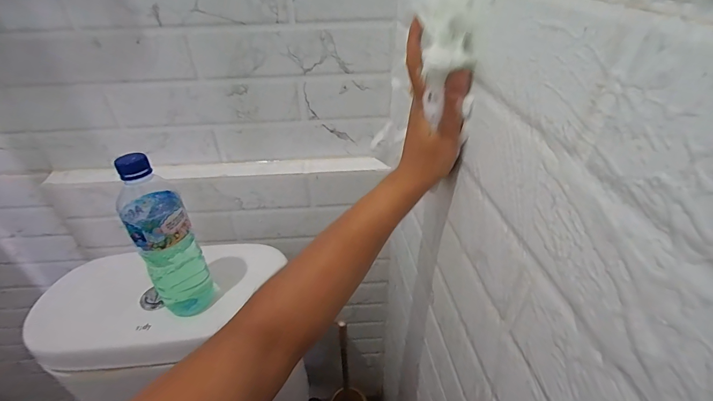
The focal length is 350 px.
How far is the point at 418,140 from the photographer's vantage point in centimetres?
32.8

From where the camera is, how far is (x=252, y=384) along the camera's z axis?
287 mm

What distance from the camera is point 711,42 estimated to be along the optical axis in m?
0.120

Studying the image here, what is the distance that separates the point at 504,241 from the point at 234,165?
1.639ft

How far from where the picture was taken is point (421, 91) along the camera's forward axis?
1.050 ft

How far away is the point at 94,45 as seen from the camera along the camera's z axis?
0.502m

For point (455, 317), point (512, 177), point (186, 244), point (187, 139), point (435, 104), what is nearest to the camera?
point (512, 177)

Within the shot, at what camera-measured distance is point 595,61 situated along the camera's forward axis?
6.60 inches

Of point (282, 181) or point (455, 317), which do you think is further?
point (282, 181)

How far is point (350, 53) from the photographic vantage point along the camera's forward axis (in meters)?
0.534

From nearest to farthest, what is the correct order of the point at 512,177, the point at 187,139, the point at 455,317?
1. the point at 512,177
2. the point at 455,317
3. the point at 187,139

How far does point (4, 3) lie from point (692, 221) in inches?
29.06

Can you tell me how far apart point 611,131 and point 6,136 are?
2.637 feet

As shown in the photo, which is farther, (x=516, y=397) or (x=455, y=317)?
(x=455, y=317)

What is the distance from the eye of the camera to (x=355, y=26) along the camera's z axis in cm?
51.3

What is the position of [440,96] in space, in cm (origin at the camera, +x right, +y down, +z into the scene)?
(7.4, -9.0, 30.3)

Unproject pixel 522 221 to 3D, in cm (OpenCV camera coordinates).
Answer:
(11.4, 1.4, 23.9)

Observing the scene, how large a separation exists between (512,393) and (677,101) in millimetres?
235

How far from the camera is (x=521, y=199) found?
0.237 metres

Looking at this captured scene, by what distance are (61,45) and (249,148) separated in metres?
0.293

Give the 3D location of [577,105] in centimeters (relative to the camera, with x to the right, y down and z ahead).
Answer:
(11.5, -4.9, 18.0)

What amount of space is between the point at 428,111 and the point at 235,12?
343 mm

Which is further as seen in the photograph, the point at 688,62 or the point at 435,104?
the point at 435,104
